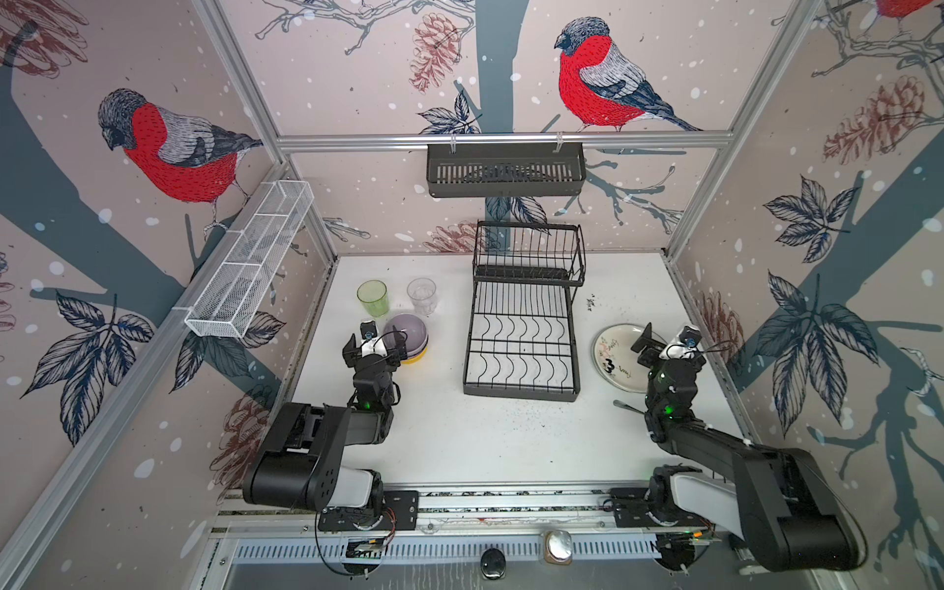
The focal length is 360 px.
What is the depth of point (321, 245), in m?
1.206
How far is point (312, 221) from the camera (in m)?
1.129
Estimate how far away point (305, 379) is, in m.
0.957
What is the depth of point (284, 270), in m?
1.019
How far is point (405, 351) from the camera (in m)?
0.848
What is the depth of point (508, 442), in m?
0.841
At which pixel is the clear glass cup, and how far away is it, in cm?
(422, 292), 109.1 cm
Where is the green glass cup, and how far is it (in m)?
(372, 294), 1.019 m
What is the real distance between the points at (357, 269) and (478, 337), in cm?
49.7
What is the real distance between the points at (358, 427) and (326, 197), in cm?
75.0
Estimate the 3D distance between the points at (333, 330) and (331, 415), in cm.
60.8
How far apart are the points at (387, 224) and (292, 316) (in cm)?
41.8
